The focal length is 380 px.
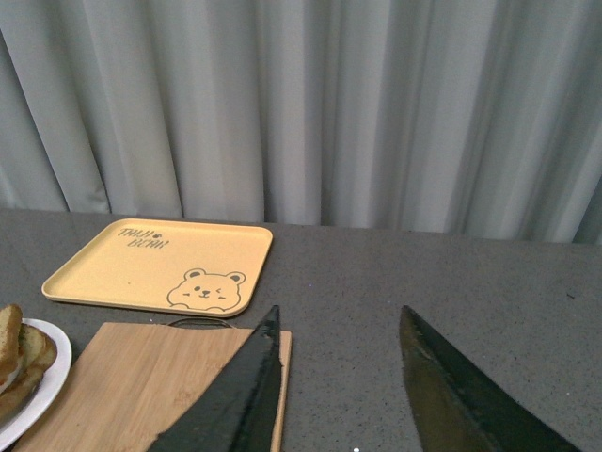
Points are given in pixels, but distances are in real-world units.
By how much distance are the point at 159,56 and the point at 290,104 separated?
22.5cm

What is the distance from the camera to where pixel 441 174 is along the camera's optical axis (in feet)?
2.182

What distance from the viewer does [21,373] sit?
37.6 cm

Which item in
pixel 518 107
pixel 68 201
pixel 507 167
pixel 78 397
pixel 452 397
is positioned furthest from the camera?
pixel 68 201

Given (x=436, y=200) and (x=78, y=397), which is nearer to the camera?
(x=78, y=397)

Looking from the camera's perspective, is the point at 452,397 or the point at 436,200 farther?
the point at 436,200

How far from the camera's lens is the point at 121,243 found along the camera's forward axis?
0.663 metres

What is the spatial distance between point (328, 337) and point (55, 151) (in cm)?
59.3

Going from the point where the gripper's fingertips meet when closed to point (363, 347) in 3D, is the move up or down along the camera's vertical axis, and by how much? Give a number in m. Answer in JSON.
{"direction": "down", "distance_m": 0.120}

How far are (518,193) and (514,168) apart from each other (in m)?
0.048

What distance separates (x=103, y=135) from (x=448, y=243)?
652mm

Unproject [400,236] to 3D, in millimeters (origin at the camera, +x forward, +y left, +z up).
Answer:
(687, -181, -11)

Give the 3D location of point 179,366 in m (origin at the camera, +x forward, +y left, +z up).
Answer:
(0.417, 0.137, -0.152)

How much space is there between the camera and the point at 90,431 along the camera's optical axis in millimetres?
355

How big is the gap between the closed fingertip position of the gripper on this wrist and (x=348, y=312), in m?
0.424

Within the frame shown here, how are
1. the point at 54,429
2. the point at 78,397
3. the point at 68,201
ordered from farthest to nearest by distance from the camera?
the point at 68,201
the point at 78,397
the point at 54,429

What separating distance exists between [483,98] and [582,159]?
0.649 ft

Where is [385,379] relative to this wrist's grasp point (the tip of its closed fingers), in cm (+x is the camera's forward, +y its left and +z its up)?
(31.6, -8.5, -14.4)

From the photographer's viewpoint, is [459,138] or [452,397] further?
[459,138]

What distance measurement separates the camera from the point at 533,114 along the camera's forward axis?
0.591 meters

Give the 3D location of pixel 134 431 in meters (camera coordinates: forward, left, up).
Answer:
(0.355, 0.160, -0.192)

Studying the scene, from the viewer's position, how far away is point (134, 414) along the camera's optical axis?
0.369 metres

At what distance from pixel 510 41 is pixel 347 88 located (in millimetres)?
257

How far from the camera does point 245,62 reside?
594 mm

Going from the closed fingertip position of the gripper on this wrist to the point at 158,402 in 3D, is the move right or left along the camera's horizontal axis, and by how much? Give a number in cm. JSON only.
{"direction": "left", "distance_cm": 15.4}

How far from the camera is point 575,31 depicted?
0.522 metres

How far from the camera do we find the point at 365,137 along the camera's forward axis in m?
0.652
